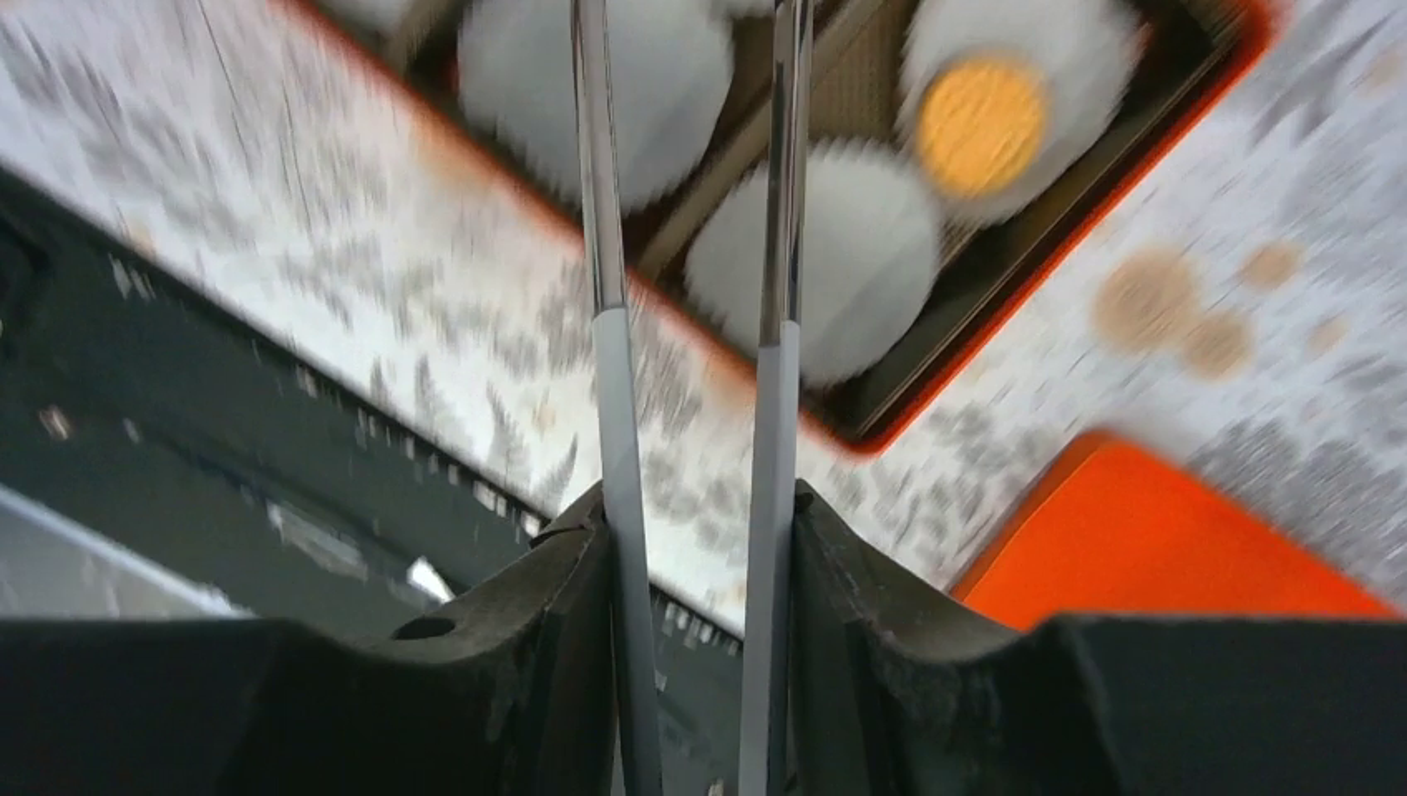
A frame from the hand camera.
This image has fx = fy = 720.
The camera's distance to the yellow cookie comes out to two hundred sixty-six millimetres.
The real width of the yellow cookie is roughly forty-eight millimetres.
